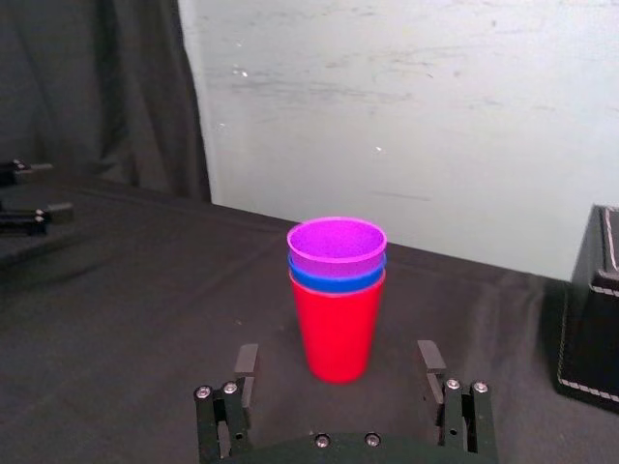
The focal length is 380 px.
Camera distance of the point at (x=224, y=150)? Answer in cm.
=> Close to 93.6 centimetres.
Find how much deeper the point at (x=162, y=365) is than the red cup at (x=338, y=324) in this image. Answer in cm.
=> Approximately 5.3 centimetres.
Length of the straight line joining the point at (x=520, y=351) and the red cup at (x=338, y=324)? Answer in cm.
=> Approximately 16.0 centimetres.
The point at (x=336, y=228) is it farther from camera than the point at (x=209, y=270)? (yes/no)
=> No
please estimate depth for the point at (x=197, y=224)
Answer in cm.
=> Approximately 53.6 centimetres.
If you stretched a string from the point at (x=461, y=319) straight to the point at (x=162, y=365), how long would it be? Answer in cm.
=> About 25.0 centimetres, straight-line.
